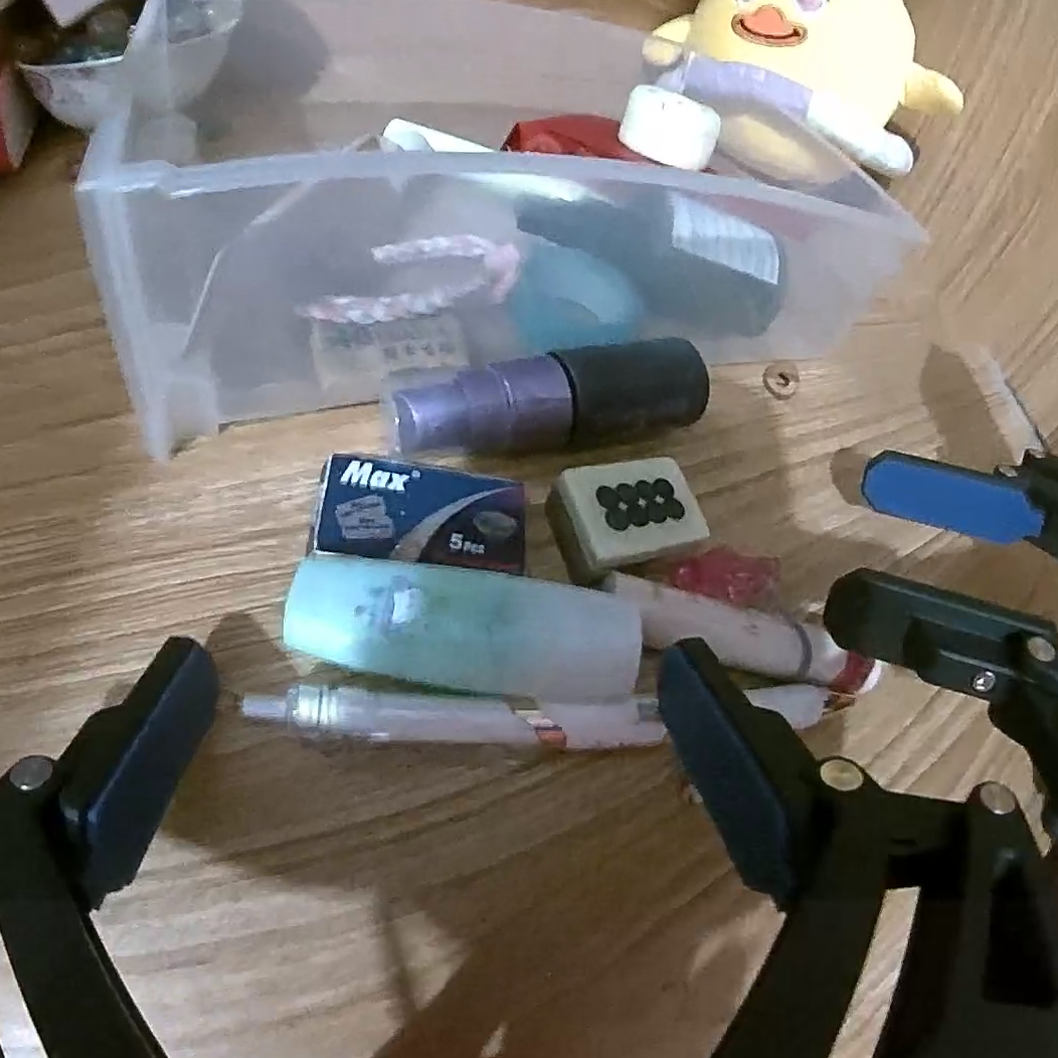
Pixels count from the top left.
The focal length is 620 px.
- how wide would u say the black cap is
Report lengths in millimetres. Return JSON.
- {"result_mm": 25}
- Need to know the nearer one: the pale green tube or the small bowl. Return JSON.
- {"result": "pale green tube"}
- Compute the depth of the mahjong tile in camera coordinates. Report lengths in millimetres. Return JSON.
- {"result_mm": 139}
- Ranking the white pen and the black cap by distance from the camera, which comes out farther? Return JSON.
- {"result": "black cap"}
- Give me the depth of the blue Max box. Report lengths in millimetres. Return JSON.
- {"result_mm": 140}
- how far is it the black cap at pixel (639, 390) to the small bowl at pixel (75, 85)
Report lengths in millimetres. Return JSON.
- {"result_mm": 242}
